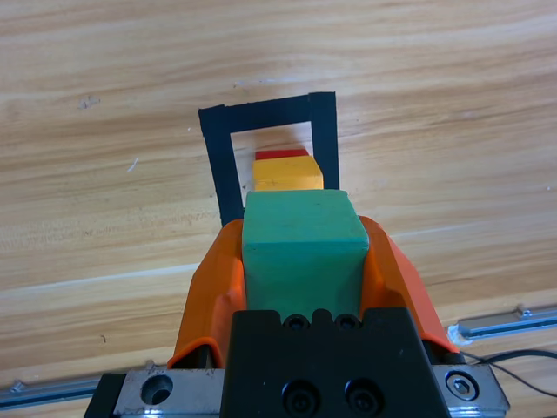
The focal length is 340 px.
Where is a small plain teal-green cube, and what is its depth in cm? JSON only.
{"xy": [305, 237], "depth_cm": 11.0}
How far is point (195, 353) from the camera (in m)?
0.084
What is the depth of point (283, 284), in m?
0.115
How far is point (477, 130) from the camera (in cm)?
27.4
